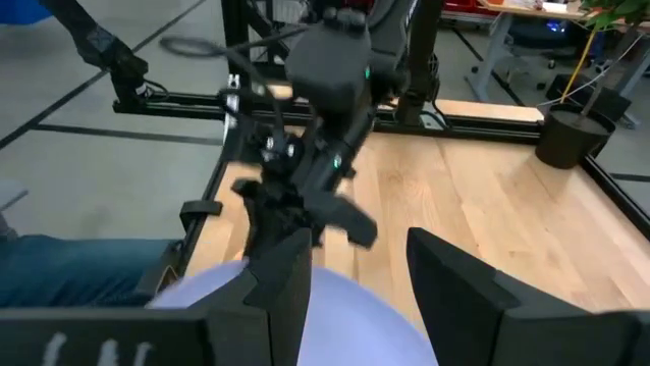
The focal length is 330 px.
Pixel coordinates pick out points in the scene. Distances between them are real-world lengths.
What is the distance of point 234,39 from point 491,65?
2.789 m

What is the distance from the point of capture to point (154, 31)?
352.8 cm

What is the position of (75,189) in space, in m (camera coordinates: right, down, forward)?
(-1.321, 0.033, 1.746)

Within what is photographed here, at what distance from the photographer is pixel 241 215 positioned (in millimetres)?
518

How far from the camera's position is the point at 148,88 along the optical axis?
2.380 feet

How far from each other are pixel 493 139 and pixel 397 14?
19.46 inches

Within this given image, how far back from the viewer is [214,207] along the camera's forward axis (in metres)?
0.519

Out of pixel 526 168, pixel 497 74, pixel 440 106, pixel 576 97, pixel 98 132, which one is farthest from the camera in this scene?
pixel 497 74

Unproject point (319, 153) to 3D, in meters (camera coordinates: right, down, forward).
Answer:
(-0.005, -0.026, 0.298)

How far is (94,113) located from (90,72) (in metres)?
0.813

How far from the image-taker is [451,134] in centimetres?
72.3

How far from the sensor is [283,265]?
75 millimetres

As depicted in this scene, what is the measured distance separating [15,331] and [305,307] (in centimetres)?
6.4

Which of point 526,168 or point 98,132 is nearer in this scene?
point 526,168

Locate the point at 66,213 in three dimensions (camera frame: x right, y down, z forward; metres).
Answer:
(-1.267, 0.150, 1.614)

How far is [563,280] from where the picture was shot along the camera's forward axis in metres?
0.463

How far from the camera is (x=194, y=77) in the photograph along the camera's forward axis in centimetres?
279.4

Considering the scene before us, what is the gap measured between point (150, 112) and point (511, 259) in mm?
754

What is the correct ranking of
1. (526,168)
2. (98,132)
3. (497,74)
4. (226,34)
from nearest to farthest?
(226,34) → (526,168) → (98,132) → (497,74)

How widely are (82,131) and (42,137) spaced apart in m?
0.218

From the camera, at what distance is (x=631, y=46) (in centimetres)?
262.1

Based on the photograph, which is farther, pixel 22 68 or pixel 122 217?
pixel 22 68

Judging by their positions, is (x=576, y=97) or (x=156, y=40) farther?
(x=156, y=40)
